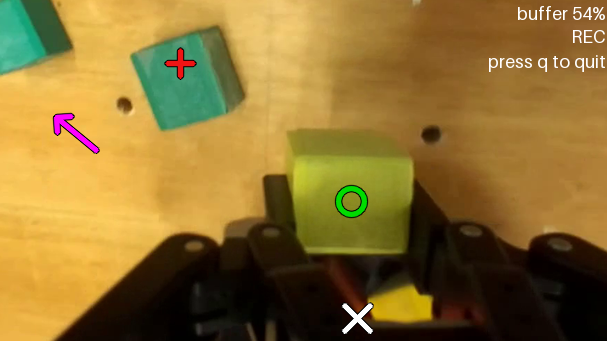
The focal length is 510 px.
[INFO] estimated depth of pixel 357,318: 0.09m.
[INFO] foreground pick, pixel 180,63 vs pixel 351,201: Pixel 351,201.
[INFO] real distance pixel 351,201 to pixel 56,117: 0.20m.
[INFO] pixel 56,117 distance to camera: 0.28m.
